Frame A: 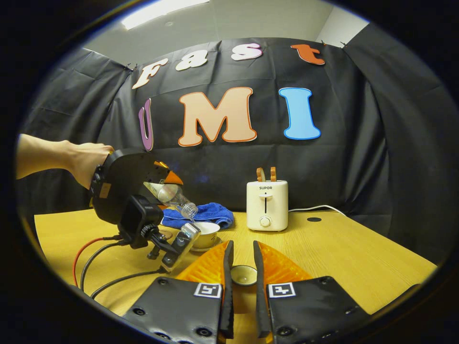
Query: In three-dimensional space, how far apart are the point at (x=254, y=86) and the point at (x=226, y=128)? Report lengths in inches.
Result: About 11.4 inches, straight-line.
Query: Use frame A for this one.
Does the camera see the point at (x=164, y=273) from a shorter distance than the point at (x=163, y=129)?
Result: yes
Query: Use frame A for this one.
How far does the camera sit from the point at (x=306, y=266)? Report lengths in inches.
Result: Looks like 8.1 inches.
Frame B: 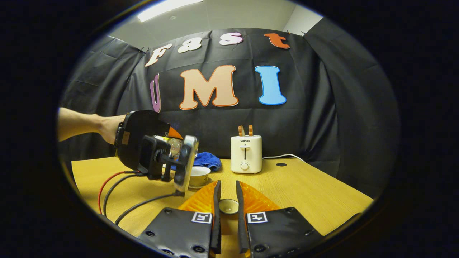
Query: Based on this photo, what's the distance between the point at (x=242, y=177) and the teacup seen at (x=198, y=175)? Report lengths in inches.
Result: Roughly 7.5 inches.
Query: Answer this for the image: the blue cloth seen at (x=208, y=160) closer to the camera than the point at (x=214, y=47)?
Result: yes
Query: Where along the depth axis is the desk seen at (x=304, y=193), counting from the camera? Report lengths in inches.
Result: Maybe 8.6 inches.
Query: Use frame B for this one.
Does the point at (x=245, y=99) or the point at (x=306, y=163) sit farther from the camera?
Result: My answer is the point at (x=245, y=99).
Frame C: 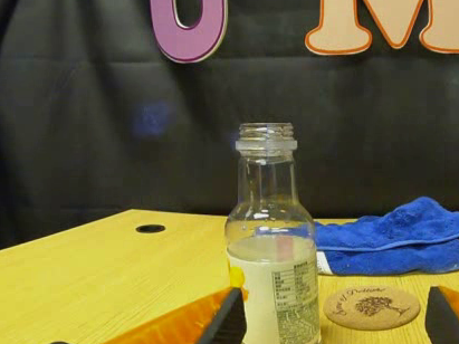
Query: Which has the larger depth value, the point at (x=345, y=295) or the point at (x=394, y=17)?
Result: My answer is the point at (x=394, y=17).
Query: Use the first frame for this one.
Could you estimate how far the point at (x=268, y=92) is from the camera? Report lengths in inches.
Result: The point at (x=268, y=92) sits about 24.4 inches away.
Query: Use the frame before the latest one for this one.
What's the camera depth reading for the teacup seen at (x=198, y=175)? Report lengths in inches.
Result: Around 11.5 inches.
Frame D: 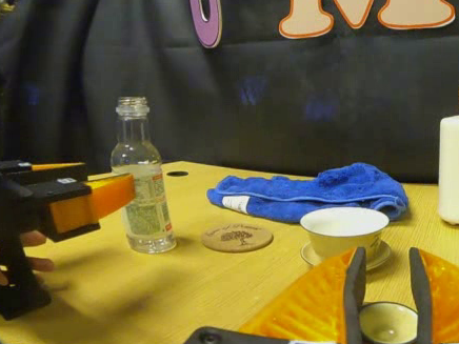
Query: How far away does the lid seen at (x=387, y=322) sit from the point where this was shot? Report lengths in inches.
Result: 4.5 inches, roughly.
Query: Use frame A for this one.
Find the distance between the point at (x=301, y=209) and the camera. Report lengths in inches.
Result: Roughly 24.2 inches from the viewpoint.
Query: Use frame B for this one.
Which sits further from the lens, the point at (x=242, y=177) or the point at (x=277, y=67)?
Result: The point at (x=277, y=67) is more distant.
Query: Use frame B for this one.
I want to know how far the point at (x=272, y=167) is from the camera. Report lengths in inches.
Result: Depth: 19.4 inches.
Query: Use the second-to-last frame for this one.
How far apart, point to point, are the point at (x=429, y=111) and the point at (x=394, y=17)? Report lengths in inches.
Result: I'd say 7.8 inches.
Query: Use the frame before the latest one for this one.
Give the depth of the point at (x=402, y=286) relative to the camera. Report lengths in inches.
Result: I'd say 13.4 inches.
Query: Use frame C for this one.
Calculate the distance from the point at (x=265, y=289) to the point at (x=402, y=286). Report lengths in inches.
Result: That's roughly 8.5 inches.
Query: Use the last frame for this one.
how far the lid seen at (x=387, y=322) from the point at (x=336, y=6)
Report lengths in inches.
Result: 26.4 inches or so.
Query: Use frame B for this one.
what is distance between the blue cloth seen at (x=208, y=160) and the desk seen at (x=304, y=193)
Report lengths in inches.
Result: I get 16.5 inches.
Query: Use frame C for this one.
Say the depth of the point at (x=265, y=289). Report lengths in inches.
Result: It's 8.3 inches away.
